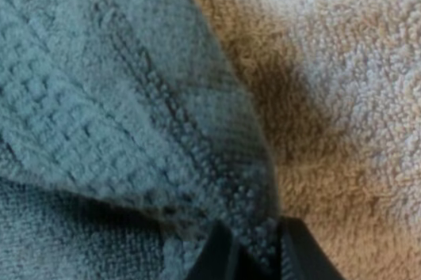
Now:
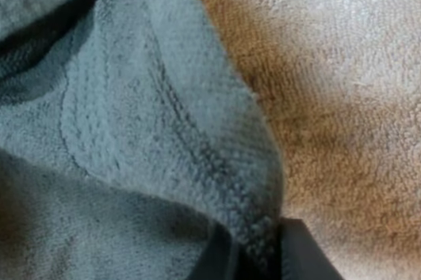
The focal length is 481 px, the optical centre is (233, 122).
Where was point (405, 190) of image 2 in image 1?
[390, 138]
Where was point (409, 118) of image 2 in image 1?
[398, 34]
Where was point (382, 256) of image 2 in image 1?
[358, 231]
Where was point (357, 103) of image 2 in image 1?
[322, 14]
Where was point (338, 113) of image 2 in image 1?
[295, 30]
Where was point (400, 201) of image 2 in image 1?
[384, 154]
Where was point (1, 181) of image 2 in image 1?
out of view
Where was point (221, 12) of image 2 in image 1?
out of view
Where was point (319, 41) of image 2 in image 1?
out of view
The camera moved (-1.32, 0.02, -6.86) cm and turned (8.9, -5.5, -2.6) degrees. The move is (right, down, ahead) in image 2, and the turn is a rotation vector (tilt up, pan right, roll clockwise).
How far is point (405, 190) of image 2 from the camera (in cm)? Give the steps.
In image 1: (390, 138)
Lens distortion: small
Corrected for the turn = (390, 138) rotated by (-8.9, 5.5, 2.6) degrees = (444, 225)
Disparity in x = 444 - 405 = 39 px
Pixels from centre = 444 - 233 = 211 px
Depth = (focal length * move right - pixels from centre * move ahead) / disparity = (481 * (-1.32) - 211 * (-6.86)) / 39 = (-634.92 - (-1447.46)) / 39 = 812.54 / 39 = 20.8 cm
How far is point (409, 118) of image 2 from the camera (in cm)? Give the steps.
In image 1: (398, 34)
Lens distortion: small
Corrected for the turn = (398, 34) rotated by (-8.9, 5.5, 2.6) degrees = (451, 117)
Disparity in x = 451 - 409 = 42 px
Pixels from centre = 451 - 233 = 218 px
Depth = (focal length * move right - pixels from centre * move ahead) / disparity = (481 * (-1.32) - 218 * (-6.86)) / 42 = (-634.92 - (-1495.48)) / 42 = 860.56 / 42 = 20.5 cm
